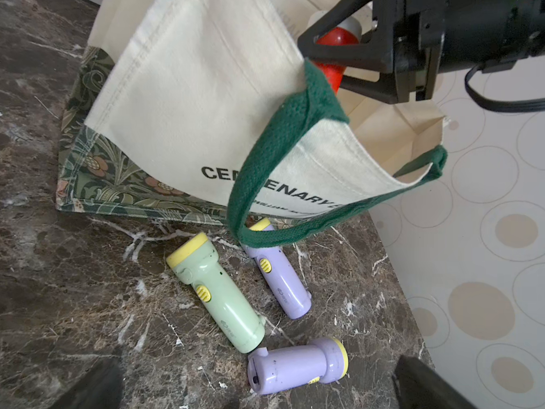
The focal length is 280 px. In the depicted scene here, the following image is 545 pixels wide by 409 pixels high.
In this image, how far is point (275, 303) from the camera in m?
0.35

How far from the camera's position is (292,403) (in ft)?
0.99

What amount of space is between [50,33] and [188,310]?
1.063 feet

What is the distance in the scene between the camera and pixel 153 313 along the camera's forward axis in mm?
245

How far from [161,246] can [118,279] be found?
0.05m

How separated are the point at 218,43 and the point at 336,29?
5.26 inches

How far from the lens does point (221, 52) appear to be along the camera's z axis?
0.14 m

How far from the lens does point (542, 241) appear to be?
50.5 centimetres

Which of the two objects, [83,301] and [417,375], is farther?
[83,301]

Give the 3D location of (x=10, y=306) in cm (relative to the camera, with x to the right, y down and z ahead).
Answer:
(-18.8, 6.8, 18.4)

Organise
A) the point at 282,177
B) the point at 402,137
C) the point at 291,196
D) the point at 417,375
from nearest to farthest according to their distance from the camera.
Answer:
the point at 417,375 < the point at 282,177 < the point at 291,196 < the point at 402,137

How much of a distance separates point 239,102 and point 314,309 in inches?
12.37

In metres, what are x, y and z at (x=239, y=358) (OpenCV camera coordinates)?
(-0.035, 0.153, 0.283)

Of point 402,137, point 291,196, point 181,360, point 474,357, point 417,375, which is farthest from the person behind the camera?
point 474,357

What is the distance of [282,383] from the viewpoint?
267 millimetres

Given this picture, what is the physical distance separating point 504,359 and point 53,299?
2.349 ft

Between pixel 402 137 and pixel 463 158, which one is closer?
pixel 402 137

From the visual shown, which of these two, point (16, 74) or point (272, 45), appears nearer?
point (272, 45)

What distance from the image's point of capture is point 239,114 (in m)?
0.16

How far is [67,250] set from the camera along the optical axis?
0.727 feet

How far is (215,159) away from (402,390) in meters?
0.15

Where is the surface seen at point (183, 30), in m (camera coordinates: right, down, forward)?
(-0.046, -0.084, 0.143)

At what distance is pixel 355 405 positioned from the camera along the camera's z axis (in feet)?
1.19
